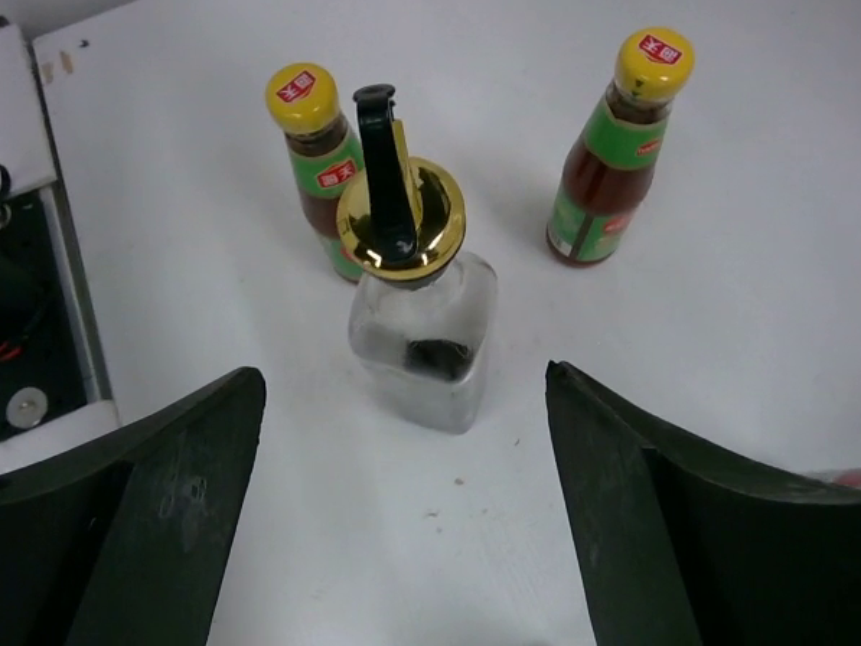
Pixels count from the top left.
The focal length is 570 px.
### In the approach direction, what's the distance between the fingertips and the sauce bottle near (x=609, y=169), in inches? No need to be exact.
7 inches.

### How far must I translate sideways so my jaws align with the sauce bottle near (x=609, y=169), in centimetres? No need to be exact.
Right 11 centimetres.

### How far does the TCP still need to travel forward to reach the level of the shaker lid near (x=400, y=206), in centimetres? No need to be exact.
2 centimetres.

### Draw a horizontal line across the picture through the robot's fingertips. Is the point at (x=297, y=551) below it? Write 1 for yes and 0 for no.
1.

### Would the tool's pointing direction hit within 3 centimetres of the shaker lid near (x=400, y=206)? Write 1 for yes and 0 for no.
0

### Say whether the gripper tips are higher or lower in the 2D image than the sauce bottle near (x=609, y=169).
Lower.

